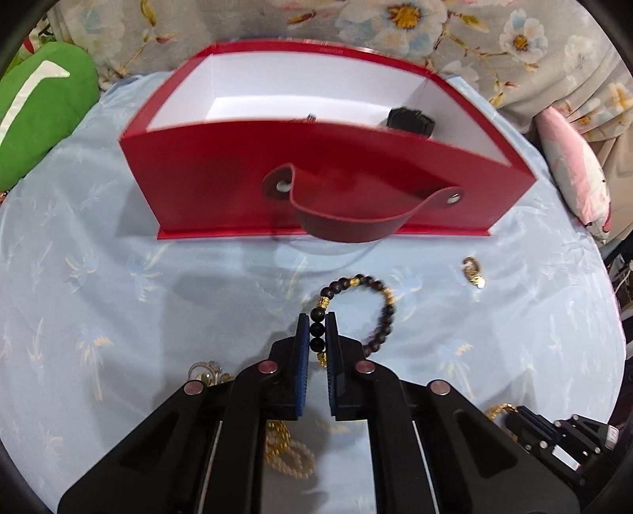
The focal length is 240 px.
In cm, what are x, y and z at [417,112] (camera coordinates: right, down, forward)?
(13.9, -20.0, 27.2)

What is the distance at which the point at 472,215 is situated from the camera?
19.2cm

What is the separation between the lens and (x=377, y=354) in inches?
5.68

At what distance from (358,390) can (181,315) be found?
121mm

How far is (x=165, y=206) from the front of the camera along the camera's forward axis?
0.453ft

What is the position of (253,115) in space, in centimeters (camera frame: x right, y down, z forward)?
(-7.7, -17.5, 25.7)

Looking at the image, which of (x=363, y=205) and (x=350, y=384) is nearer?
(x=350, y=384)

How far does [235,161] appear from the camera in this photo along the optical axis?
11.9cm

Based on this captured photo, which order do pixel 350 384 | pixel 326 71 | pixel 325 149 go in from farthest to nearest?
pixel 326 71 → pixel 325 149 → pixel 350 384

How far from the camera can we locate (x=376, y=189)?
153 mm

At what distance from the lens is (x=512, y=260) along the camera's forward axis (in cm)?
21.2

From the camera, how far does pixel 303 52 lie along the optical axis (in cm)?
23.4

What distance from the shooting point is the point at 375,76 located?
272mm

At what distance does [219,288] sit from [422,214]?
0.535 ft

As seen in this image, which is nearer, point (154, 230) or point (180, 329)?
point (180, 329)

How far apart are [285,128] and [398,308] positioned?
0.14 metres

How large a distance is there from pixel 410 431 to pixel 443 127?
1.161 ft

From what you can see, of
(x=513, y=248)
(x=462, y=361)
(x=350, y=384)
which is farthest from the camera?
(x=513, y=248)

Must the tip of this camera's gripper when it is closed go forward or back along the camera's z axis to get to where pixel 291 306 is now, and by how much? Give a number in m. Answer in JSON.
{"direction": "forward", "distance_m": 0.022}

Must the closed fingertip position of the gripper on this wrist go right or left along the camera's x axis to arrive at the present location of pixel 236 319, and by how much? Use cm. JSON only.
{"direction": "left", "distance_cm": 4.9}

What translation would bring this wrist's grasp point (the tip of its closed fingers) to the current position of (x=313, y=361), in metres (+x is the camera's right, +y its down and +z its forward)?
(-0.002, 0.028, 0.006)

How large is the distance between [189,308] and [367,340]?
117mm

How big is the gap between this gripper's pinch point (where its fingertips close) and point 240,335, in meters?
0.05

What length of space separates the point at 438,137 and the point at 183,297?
35.7 centimetres

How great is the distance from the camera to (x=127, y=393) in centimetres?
10.1

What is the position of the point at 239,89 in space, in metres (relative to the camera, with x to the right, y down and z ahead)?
(-0.107, -0.234, 0.269)

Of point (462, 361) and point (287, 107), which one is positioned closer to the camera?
point (462, 361)
